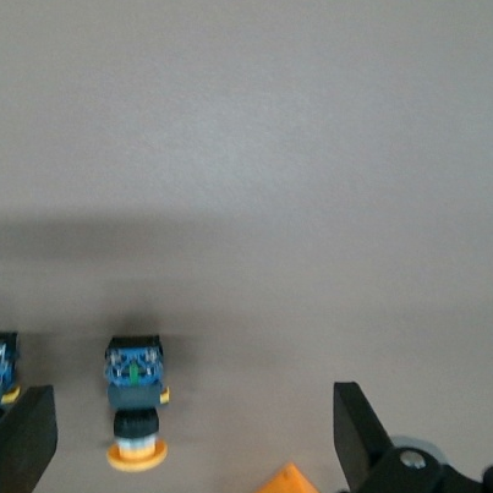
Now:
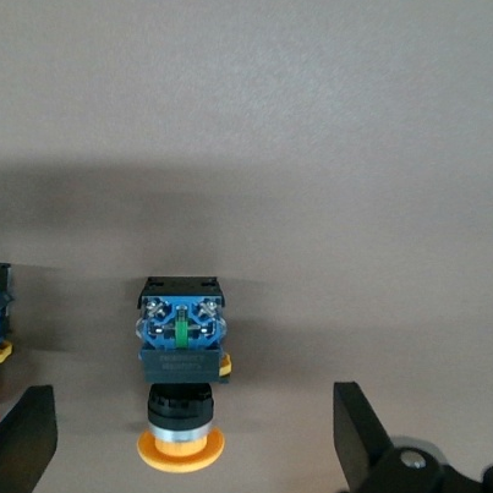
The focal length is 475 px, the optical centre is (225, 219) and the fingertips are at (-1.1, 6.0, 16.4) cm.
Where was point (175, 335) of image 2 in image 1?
[129, 376]
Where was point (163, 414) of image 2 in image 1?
[123, 429]
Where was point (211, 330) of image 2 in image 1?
[153, 372]
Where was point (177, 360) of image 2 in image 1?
[132, 393]
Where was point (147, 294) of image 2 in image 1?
[111, 348]
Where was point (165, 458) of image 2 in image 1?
[125, 460]
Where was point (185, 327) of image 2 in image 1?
[136, 370]
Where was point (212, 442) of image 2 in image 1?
[158, 449]
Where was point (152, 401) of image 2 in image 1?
[116, 422]
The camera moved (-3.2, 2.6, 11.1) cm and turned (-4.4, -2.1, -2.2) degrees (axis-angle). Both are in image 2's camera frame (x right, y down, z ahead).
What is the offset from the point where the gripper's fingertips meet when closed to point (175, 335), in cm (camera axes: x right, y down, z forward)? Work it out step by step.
Same point in image 1: (129, 376)
Lens distortion: small
With the camera's turn undone = (129, 376) rotated by (4.4, 2.1, 2.2) degrees = (144, 332)
Parallax in x = 144 − 175 = -31 px
Pixels from centre = 144 − 225 = -81 px
Depth = (focal length × move right − pixels from centre × move ahead) / parallax = (475 × (-3.2) − (-81) × 11.1) / (-31) = (-1520 − (-899.1)) / (-31) = -620.9 / (-31) = 20.0 cm
Right of the camera = (x − centre x) × depth / focal length = (175 − 225) × 20.0 / 475 = -2.1 cm
Down from the camera = (y − centre y) × depth / focal length = (335 − 219) × 20.0 / 475 = 4.9 cm
From the fingertips = (right, down, depth) − fingertips = (-2.1, 4.9, 20.0) − (-1.1, 6.0, 16.4) = (-1.0, -1.1, 3.6) cm
Between the fingers? no
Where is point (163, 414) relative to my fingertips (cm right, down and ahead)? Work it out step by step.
Same point in image 1: (123, 429)
Lens distortion: small, but there's too little parallax to triangulate reliably
Estimated depth ≈ 20.1 cm
Right of the camera = (x − centre x) × depth / focal length = (163 − 225) × 20.1 / 475 = -2.6 cm
Down from the camera = (y − centre y) × depth / focal length = (414 − 219) × 20.1 / 475 = 8.3 cm
From the fingertips = (right, down, depth) − fingertips = (-2.6, 8.3, 20.1) − (-1.1, 6.0, 16.4) = (-1.5, 2.3, 3.7) cm
Between the fingers? no
